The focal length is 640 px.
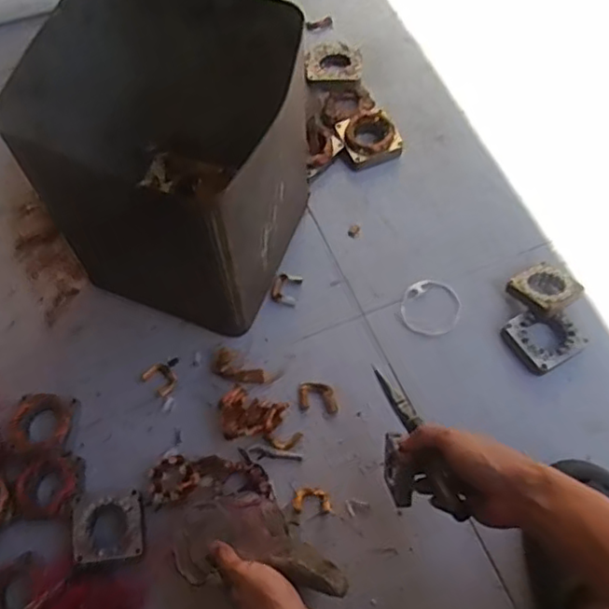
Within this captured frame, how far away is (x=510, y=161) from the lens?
1316 millimetres

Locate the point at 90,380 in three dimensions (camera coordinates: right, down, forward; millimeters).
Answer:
(-270, 97, 779)

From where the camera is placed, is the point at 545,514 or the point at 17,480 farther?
the point at 17,480

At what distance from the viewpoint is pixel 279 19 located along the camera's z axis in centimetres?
64.7

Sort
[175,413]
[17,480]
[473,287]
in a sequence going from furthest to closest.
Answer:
1. [473,287]
2. [175,413]
3. [17,480]

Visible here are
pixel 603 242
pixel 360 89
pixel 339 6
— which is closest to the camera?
pixel 360 89

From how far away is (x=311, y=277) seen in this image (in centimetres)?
84.8

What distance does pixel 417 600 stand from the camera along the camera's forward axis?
680mm

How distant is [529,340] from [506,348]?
0.090 feet

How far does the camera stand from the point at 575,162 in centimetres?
124.1

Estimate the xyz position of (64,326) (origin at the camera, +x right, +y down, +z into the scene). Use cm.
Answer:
(-31.5, 3.0, 81.3)

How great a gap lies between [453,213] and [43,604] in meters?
0.704

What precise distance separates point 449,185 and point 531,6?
0.536m

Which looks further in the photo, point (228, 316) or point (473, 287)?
point (473, 287)

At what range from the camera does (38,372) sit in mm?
780

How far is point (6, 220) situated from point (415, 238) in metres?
0.571

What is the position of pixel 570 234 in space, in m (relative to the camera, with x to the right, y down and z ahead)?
(0.501, -0.126, 1.281)

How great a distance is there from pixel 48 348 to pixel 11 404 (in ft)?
0.283

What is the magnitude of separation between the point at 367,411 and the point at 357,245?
23.2cm

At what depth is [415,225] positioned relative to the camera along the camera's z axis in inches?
35.41

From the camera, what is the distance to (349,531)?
70.8cm

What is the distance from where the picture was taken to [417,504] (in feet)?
2.368
